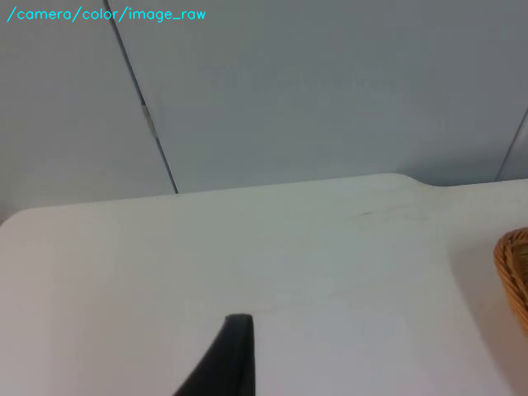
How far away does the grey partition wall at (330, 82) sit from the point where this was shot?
485 mm

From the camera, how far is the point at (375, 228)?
562 mm

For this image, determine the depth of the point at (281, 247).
553 mm

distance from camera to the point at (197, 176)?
586 mm

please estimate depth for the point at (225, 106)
497 mm

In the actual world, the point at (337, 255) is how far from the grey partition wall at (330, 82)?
181 mm

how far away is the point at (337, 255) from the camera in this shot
543 mm

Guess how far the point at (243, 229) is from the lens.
572 mm

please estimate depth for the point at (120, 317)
512 mm

